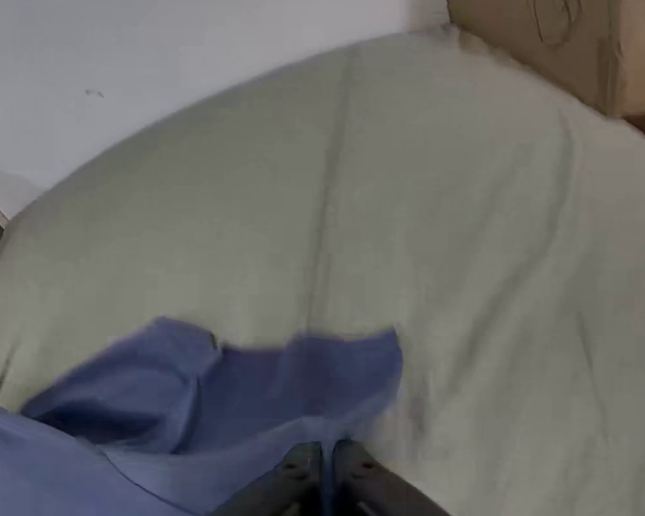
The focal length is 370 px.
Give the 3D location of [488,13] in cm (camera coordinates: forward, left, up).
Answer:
(59.2, -32.9, 50.1)

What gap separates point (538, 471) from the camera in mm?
171

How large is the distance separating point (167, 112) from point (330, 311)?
85.8cm

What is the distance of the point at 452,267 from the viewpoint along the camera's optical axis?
0.29m

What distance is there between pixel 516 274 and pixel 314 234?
0.640ft

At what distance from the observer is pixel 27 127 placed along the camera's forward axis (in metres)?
0.82

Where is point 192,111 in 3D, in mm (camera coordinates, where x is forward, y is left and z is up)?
(830, 317, 365)

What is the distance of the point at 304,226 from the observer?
0.38 metres

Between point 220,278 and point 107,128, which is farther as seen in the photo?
point 107,128

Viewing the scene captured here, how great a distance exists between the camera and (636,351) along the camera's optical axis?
0.19m

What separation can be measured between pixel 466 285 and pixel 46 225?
0.90 m

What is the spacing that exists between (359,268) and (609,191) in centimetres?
26.7

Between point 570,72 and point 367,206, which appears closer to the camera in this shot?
point 367,206

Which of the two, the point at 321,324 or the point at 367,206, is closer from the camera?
the point at 321,324

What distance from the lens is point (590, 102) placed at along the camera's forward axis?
40.1 centimetres

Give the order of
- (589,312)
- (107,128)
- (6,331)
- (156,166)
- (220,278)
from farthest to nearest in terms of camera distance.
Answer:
1. (107,128)
2. (156,166)
3. (6,331)
4. (220,278)
5. (589,312)

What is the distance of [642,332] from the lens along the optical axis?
0.20 metres

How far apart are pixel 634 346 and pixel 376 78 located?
0.57 meters

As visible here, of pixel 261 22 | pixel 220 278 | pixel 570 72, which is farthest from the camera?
pixel 261 22

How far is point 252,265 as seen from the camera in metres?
0.37

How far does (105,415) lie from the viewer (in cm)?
28.1

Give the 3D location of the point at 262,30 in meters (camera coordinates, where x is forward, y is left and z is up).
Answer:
(0.793, 0.144, 0.563)

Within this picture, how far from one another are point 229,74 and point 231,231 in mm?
640
